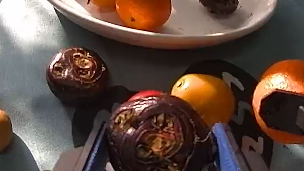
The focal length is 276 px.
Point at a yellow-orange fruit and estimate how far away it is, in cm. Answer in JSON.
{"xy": [204, 96], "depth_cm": 16.2}
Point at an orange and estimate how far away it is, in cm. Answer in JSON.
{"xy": [295, 75], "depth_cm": 12.6}
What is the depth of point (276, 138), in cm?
13.4
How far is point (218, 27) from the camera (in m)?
0.247
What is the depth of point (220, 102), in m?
0.164
